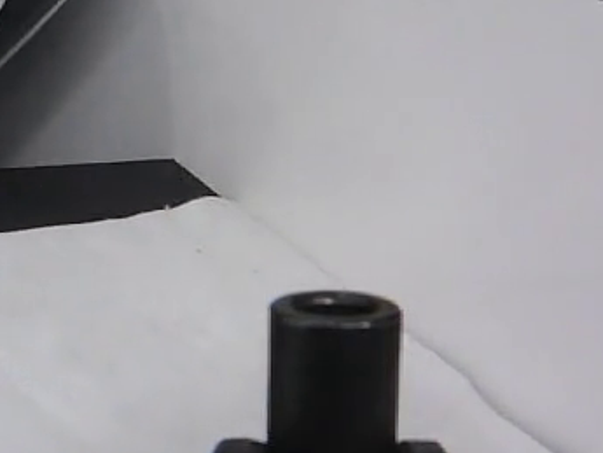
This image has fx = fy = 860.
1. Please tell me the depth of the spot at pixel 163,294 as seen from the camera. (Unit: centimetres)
61.7 cm
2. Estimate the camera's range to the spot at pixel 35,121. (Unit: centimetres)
91.2 cm
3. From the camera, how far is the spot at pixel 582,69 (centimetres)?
65.0 cm
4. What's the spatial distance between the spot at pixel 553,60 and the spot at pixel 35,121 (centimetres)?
53.2 cm
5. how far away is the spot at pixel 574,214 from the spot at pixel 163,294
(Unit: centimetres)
32.3 cm
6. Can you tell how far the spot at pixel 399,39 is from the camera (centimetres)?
70.8 cm
